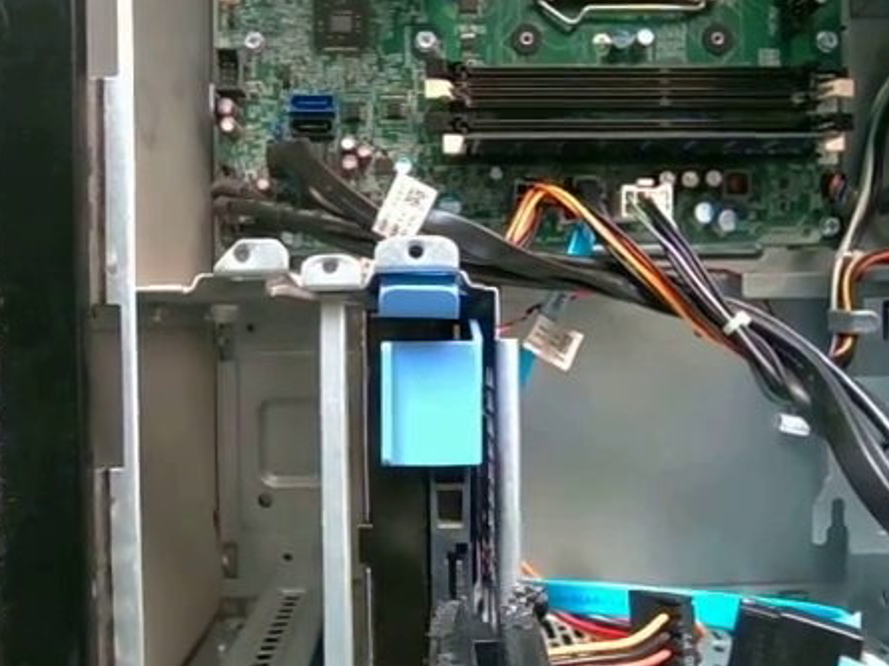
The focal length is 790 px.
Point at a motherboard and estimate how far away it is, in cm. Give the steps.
Location: (483, 18)
Edge pixels: (216, 47), (840, 47)
Apparent size = 840 − 216 = 624 px
Physical size ≈ 24.2 cm
Distance = focal length × physical size ÷ apparent size = 790 × 24.2 ÷ 624 = 30.6 cm
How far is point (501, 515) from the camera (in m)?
0.176
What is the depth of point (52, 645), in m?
0.146
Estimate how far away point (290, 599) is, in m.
0.302
